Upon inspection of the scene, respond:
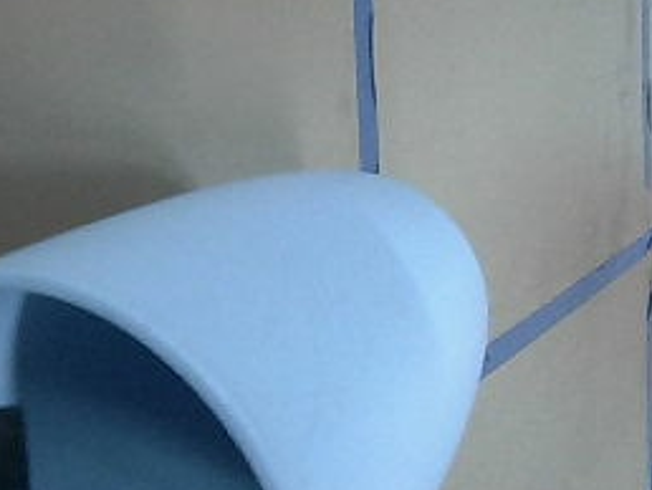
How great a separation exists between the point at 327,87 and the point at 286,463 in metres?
0.155

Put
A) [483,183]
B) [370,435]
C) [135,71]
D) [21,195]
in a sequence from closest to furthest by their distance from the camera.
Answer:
1. [370,435]
2. [21,195]
3. [135,71]
4. [483,183]

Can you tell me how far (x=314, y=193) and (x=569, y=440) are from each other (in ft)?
0.917

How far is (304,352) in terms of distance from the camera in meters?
0.167

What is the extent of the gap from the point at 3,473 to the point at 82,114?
10.3cm

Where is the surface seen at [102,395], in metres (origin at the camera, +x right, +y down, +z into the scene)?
(-0.042, 0.028, 0.222)

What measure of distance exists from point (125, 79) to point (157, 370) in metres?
0.057

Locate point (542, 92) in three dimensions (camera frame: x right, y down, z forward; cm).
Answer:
(7.7, -5.4, 41.6)

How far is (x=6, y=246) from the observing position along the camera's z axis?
20.4 cm

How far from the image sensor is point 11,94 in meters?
0.203

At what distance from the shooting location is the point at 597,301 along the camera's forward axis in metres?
0.473

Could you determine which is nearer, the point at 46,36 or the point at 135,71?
the point at 46,36

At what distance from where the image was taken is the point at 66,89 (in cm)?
21.4

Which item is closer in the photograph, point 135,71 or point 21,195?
point 21,195

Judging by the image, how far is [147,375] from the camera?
0.229 metres

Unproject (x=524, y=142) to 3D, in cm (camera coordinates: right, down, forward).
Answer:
(6.8, -3.5, 40.4)

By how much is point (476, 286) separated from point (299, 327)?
2.59 inches

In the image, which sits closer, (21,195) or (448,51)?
(21,195)

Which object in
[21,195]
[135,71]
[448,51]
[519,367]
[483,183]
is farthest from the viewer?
[519,367]

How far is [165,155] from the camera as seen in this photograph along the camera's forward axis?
240 millimetres

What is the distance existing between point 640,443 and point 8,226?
38.6cm

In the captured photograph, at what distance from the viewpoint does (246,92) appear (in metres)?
0.263

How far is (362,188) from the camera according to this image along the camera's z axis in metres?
0.216
